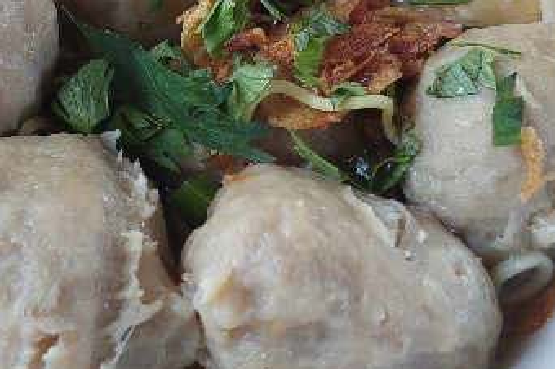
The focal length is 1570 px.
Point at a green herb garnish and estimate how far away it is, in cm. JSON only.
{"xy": [172, 102], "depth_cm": 24.2}
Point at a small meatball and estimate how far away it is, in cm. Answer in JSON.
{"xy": [38, 296], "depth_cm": 21.4}
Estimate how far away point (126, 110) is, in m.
0.25
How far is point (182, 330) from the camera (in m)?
0.22
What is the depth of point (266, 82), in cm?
23.8
